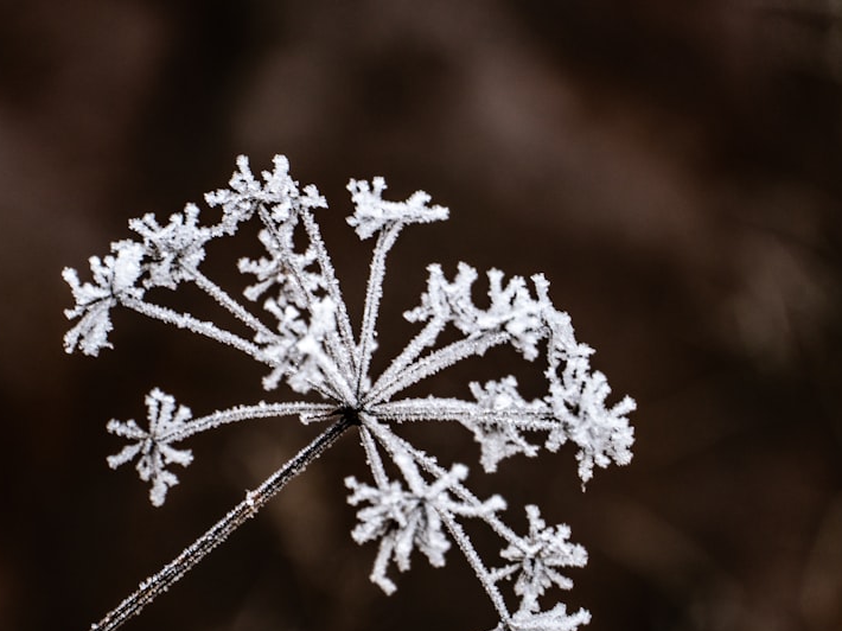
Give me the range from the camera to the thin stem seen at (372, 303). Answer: about 120 millimetres
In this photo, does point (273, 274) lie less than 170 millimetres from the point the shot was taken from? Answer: yes
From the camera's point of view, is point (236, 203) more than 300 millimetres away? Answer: no
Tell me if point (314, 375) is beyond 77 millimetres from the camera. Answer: yes
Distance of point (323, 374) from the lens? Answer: about 113 millimetres
